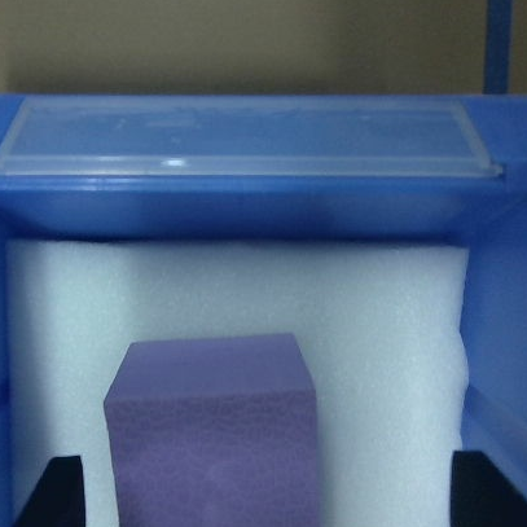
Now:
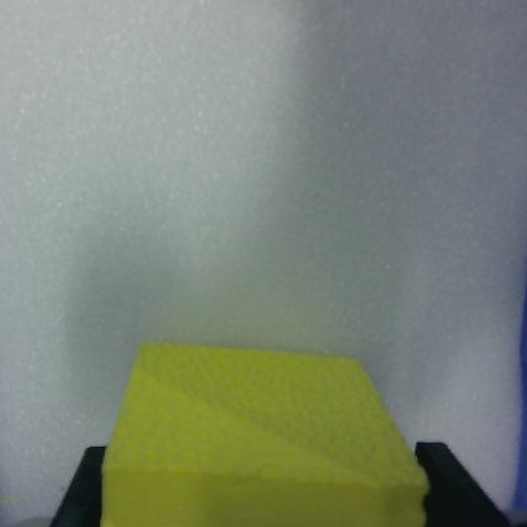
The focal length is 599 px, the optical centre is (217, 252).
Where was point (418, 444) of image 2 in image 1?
on the gripper
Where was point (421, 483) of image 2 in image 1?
on the gripper
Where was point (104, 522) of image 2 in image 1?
on the gripper
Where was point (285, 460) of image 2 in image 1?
out of view
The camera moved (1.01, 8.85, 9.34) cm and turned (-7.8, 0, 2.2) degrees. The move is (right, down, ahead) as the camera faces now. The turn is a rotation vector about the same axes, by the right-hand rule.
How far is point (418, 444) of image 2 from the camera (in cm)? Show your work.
In image 1: it moves with the camera, so can't triangulate
Estimated depth: about 13.9 cm
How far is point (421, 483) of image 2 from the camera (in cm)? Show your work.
In image 1: it moves with the camera, so can't triangulate
Estimated depth: about 12.1 cm
